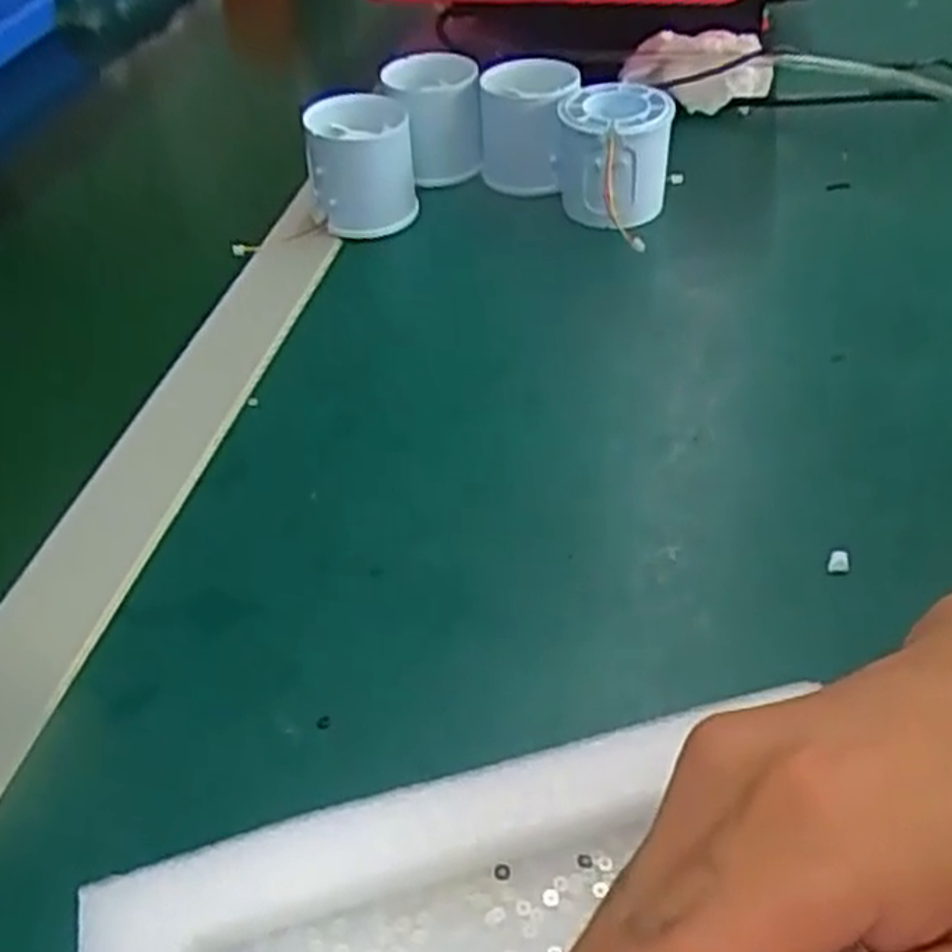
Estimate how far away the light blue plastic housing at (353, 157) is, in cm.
49.9
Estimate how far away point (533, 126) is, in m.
0.486
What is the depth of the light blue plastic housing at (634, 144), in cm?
48.1
